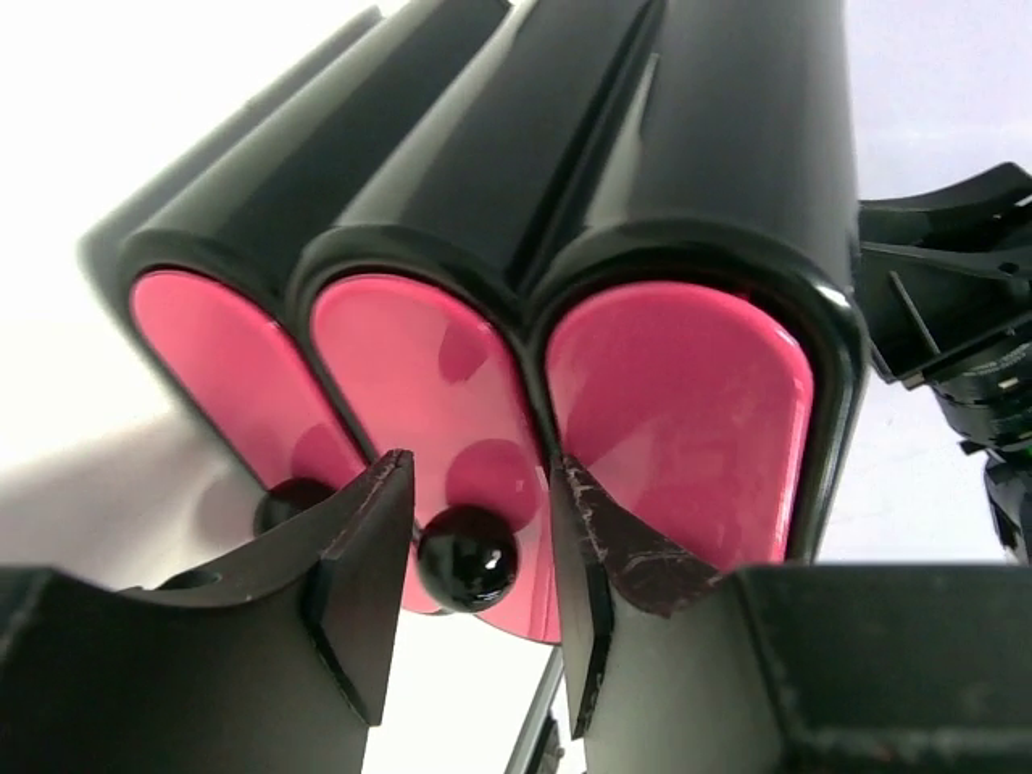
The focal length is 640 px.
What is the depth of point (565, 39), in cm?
18.9
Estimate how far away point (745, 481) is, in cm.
13.5
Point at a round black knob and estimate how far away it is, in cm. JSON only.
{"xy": [468, 557], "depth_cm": 17.2}
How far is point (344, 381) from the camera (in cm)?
15.6
